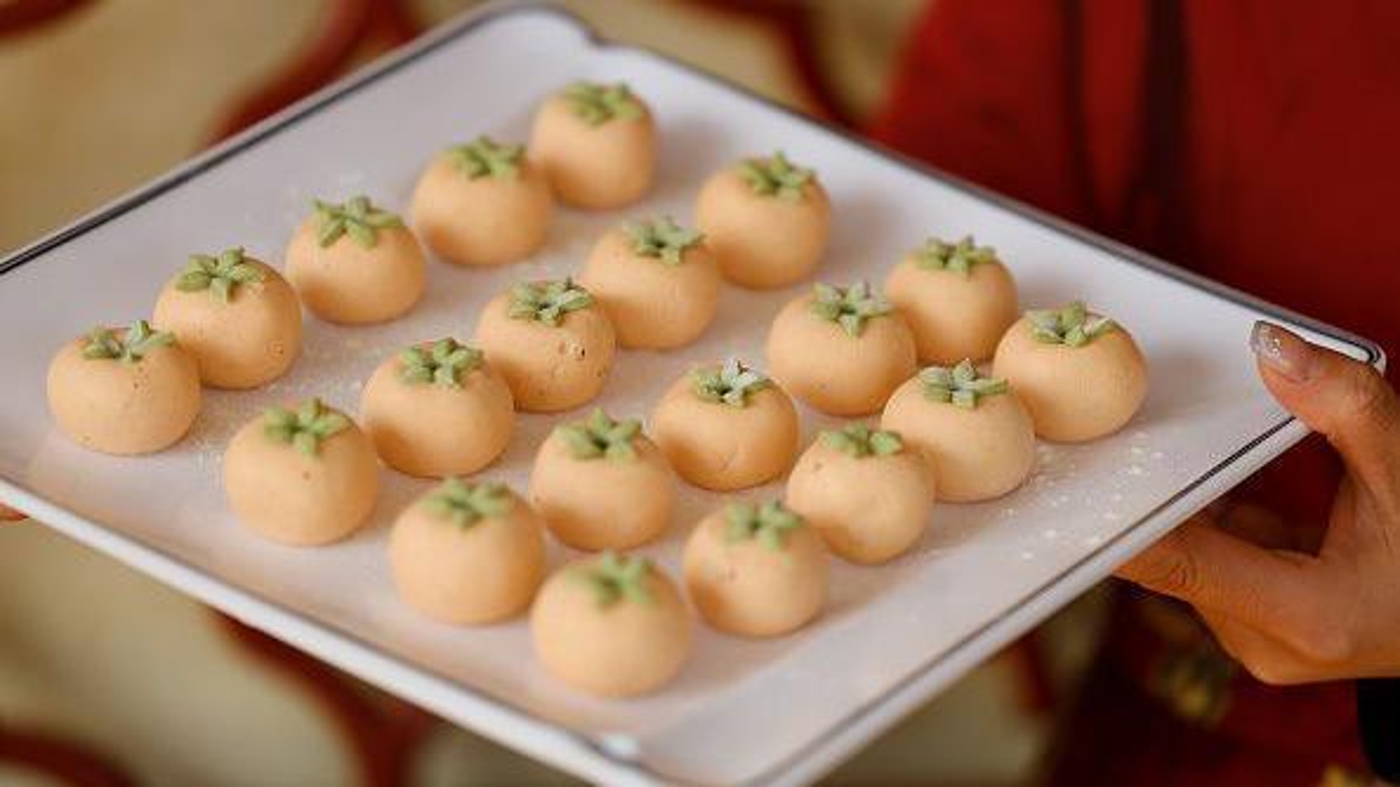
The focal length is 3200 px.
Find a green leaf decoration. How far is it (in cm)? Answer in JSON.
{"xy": [1068, 326], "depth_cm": 93.9}
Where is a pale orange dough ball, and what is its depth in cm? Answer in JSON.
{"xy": [611, 627], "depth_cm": 82.3}
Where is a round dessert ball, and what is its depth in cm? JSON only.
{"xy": [467, 552], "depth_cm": 84.6}
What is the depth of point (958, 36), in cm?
114.5
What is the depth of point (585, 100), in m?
1.04
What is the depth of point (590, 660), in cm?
82.7
